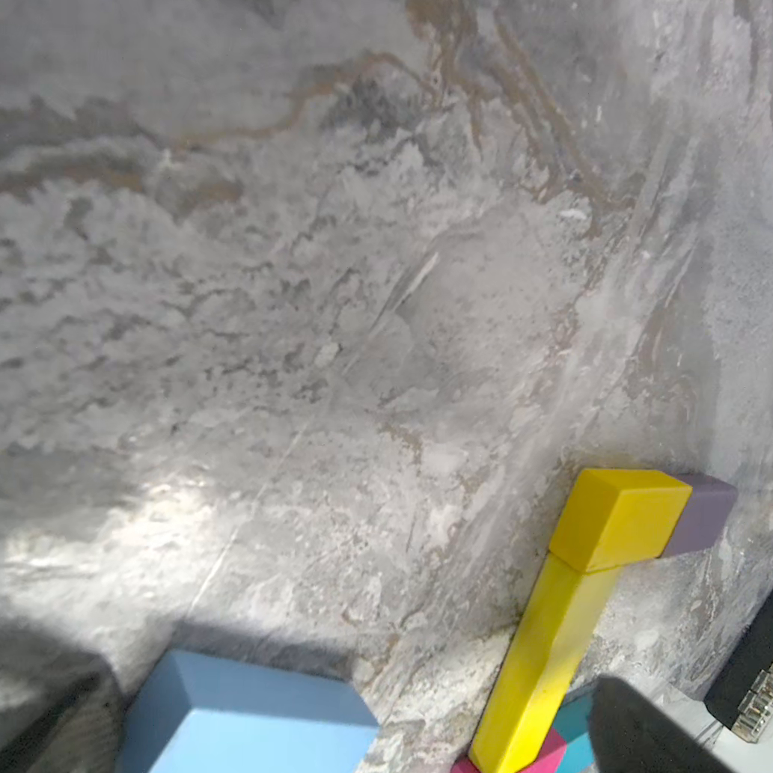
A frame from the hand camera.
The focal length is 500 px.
**Question:** The gripper needs to line up with the separate purple block at (710, 503); what side-to-side move does that take?
**Answer:** Right by 15 cm

**Question:** how far ahead along the gripper direction is the yellow block at (551, 640)
**Answer:** 6 cm

**Question:** is it lined up with the yellow block at (551, 640) within 5 cm or not
Write 1 for yes and 0 for no.
**Answer:** 0

**Question:** Teleop check — nudging the hand 20 cm forward, would it still be short of the separate purple block at (710, 503)? Write 1 for yes and 0 for no.
**Answer:** 0

